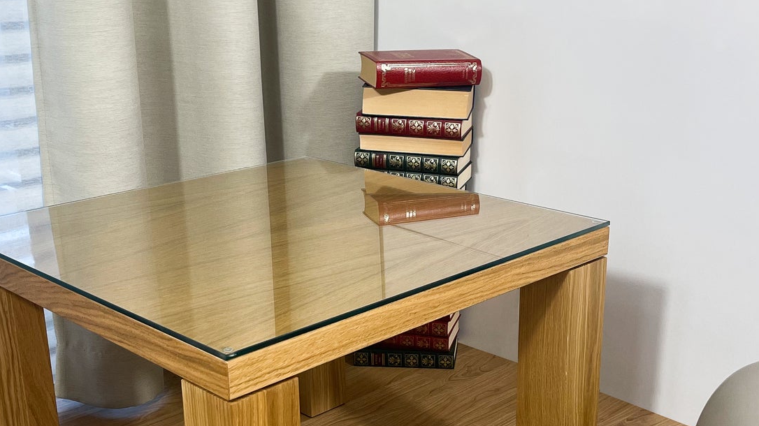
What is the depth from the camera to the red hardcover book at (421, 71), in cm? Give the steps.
Opposite edges: (361, 70), (482, 67)
Actual size parallel to the image plane ≈ 22.2 cm
Apparent size = √((482 - 361)² + (70 - 67)²) = 121 px
Focal length ≈ 990 px
Distance = focal length · actual size / apparent size = 990 · 22.2 / 121 = 181.6 cm
